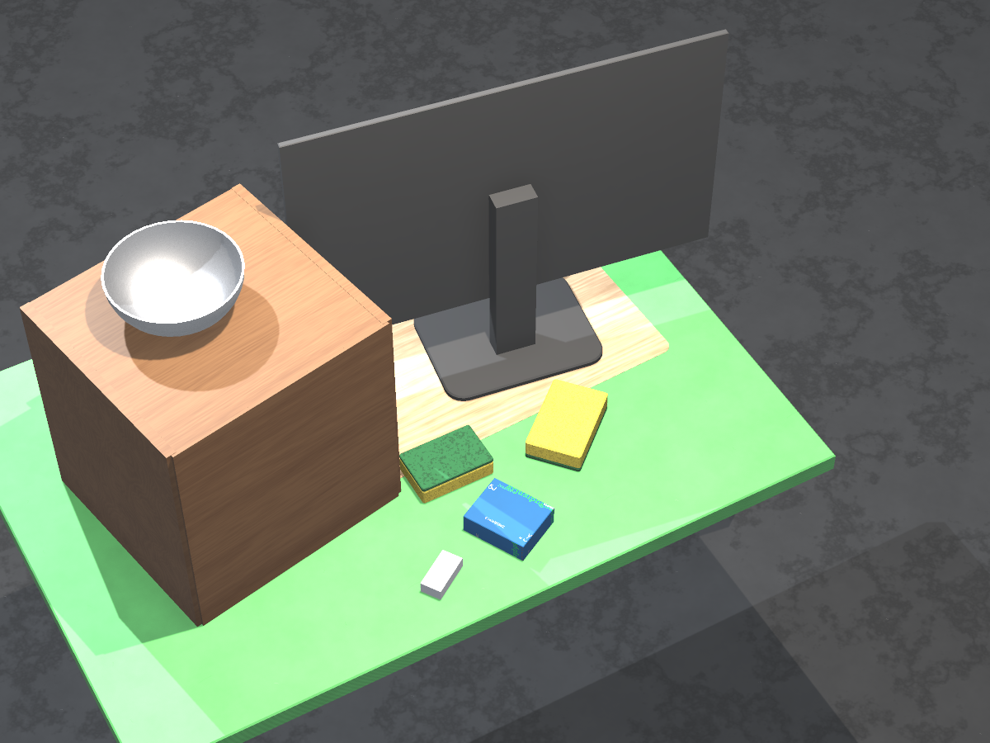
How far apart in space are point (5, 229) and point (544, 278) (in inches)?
71.24

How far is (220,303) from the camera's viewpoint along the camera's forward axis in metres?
2.479

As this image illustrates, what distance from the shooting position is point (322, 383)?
8.048ft

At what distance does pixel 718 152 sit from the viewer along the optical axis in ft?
14.558

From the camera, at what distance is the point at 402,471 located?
2.733 meters

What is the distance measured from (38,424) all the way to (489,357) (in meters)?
0.590

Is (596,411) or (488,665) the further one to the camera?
(488,665)

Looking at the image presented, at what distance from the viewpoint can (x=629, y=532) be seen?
105.30 inches

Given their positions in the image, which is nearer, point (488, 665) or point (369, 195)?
point (369, 195)

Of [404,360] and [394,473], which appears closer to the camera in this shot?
[394,473]

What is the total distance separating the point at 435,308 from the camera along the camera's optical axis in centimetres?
278.3

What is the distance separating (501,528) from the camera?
8.669ft

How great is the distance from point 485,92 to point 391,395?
1.220ft

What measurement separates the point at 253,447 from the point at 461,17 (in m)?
2.446

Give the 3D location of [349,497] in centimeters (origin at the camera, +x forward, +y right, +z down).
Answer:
(263.5, -17.7, 15.3)

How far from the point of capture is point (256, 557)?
2.575m

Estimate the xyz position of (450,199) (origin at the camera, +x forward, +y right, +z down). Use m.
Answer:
(2.649, -0.054, -0.210)
